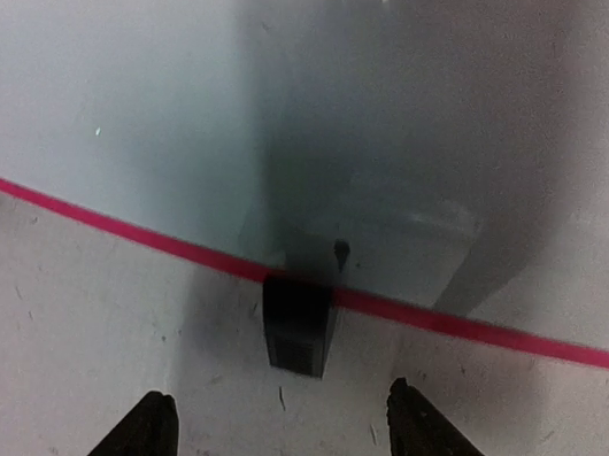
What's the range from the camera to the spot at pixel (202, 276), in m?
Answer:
0.121m
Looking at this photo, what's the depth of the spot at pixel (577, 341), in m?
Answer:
0.098m
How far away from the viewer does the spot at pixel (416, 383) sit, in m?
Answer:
0.106m
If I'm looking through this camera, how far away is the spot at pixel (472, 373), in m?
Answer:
0.104m
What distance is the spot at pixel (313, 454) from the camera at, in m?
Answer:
0.107m
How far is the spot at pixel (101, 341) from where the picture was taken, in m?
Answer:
0.124m
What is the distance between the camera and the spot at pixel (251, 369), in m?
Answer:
0.114m
